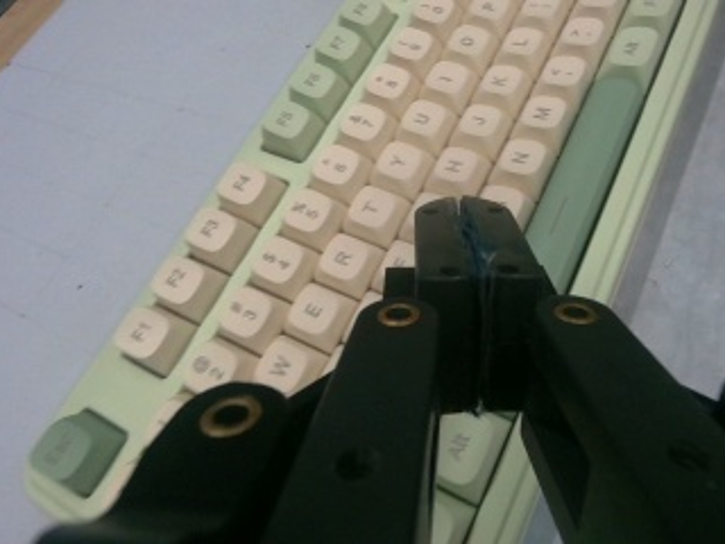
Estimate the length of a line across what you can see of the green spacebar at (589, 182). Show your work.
True span ≈ 1.7 cm
Endpoints: (556, 168), (608, 190)
Span in the image = √((608 - 556)² + (190 - 168)²) = 56 px
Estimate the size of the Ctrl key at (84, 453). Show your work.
True span ≈ 2.0 cm
Endpoints: (49, 430), (107, 469)
Span in the image = √((107 - 49)² + (469 - 430)²) = 70 px
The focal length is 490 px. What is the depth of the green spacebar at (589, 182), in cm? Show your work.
Depth = focal length × true span / span in the image = 490 × 1.7 / 56 = 14.9 cm
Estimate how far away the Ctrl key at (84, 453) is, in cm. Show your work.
Depth = focal length × true span / span in the image = 490 × 2.0 / 70 = 14.0 cm
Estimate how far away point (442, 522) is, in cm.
11.9
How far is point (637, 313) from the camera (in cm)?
15.7
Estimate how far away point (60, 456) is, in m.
0.138
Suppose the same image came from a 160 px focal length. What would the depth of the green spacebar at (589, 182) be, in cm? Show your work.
Depth = focal length × true span / span in the image = 160 × 1.7 / 56 = 4.9 cm
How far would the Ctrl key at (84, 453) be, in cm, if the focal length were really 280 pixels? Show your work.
Depth = focal length × true span / span in the image = 280 × 2.0 / 70 = 8.0 cm
